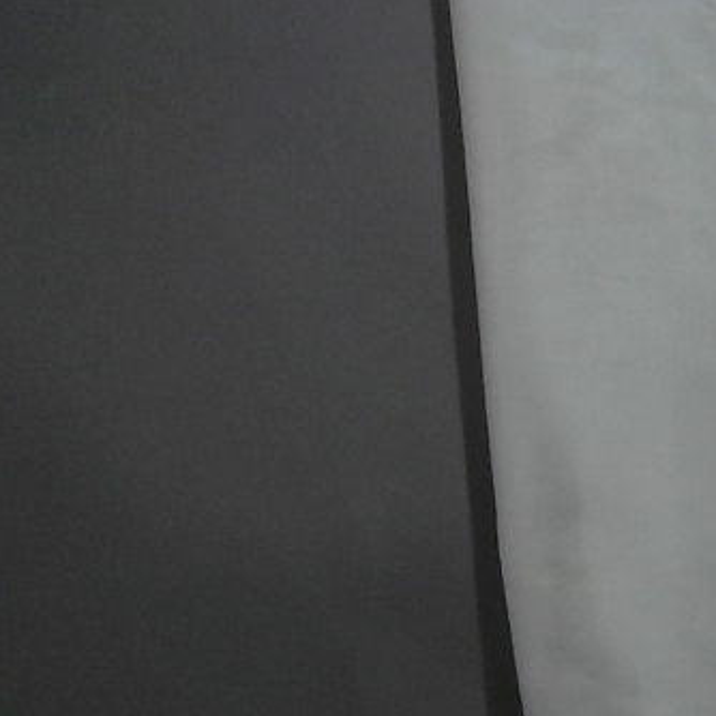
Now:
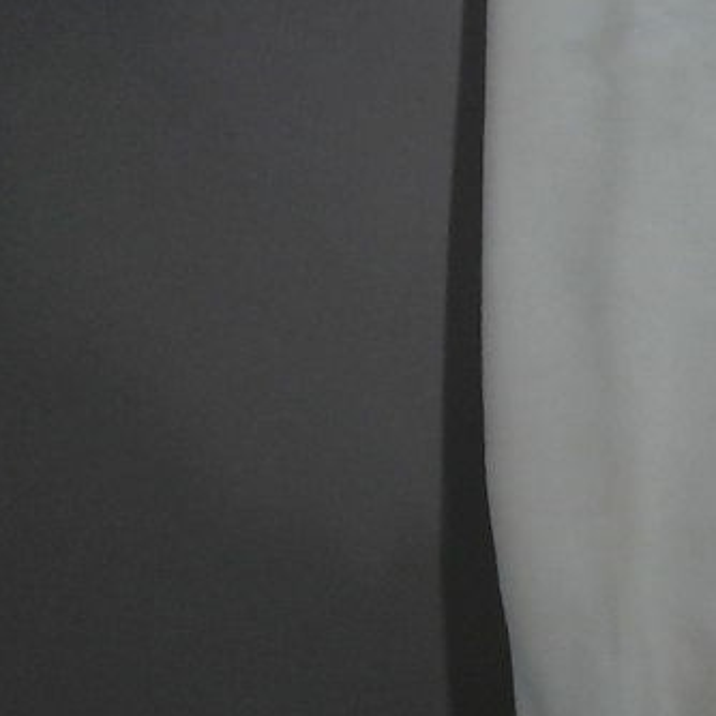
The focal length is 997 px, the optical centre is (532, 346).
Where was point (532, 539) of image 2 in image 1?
[565, 602]
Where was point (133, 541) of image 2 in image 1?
[201, 650]
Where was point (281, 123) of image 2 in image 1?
[289, 249]
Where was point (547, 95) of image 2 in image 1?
[527, 192]
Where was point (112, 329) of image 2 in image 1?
[158, 458]
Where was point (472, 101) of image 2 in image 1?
[459, 206]
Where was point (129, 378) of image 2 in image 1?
[179, 501]
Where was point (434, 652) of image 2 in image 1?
out of view
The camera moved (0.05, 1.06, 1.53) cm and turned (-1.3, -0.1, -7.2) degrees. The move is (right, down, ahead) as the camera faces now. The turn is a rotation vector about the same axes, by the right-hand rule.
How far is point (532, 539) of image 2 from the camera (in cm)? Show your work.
Match in image 1: (565, 602)
Lens distortion: small
Corrected for the turn = (565, 602) rotated by (1.3, 0.1, 7.2) degrees = (536, 580)
Shift in y = 580 - 539 = 41 px
Pixels from centre = 580 - 346 = 234 px
Depth = (focal length × move down - pixels from centre × move ahead) / shift = (997 × 1.06 - 234 × 1.53) / 41 = (1056.82 - 358.02) / 41 = 698.8 / 41 = 17.0 cm
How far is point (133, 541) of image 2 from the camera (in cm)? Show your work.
Match in image 1: (201, 650)
Lens distortion: small
Corrected for the turn = (201, 650) rotated by (1.3, 0.1, 7.2) degrees = (171, 582)
Shift in y = 582 - 541 = 41 px
Pixels from centre = 582 - 346 = 236 px
Depth = (focal length × move down - pixels from centre × move ahead) / shift = (997 × 1.06 - 236 × 1.53) / 41 = (1056.82 - 361.08) / 41 = 695.74 / 41 = 17.0 cm
